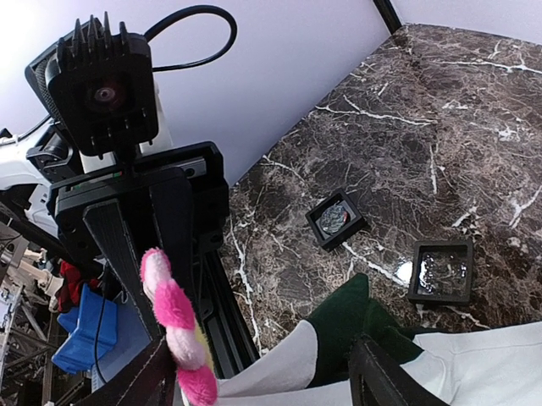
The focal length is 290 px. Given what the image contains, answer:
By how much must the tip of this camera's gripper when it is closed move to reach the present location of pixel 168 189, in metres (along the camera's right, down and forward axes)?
(-0.045, -0.059, 0.039)

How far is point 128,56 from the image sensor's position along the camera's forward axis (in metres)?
0.073

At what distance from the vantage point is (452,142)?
1.138 ft

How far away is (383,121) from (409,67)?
160mm

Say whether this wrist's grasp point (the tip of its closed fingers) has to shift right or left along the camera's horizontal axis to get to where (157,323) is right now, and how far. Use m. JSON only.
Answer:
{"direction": "left", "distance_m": 0.043}

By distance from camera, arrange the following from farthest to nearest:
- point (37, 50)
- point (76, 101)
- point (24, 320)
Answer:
point (24, 320), point (37, 50), point (76, 101)

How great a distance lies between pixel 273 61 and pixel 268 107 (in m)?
0.106

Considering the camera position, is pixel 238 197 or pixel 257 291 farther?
pixel 238 197

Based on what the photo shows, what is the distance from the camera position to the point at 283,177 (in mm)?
549

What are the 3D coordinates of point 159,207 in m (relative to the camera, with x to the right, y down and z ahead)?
(-0.048, 0.002, 0.128)

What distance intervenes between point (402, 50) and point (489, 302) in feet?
1.785

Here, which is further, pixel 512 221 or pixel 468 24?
pixel 468 24

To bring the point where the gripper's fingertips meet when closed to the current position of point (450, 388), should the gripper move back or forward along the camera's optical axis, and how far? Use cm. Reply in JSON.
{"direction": "forward", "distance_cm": 10.0}

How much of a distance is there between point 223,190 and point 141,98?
8.1 cm

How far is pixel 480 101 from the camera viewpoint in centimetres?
34.2

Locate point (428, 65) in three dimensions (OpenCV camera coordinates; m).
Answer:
(0.319, -0.267, 0.455)

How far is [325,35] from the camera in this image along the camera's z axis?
596 mm

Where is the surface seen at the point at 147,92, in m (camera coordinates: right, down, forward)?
(-0.040, -0.038, 0.090)

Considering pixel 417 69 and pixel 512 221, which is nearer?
pixel 512 221

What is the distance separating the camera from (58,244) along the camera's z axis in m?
0.590

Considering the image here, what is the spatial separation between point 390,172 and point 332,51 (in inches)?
15.29

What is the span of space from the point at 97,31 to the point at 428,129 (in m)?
0.444

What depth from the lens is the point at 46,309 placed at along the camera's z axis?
2.742 m

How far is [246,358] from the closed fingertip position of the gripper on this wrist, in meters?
0.325

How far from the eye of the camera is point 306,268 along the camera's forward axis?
15.76 inches

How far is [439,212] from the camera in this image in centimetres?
31.4

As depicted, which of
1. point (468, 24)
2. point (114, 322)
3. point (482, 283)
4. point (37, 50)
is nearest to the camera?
point (482, 283)
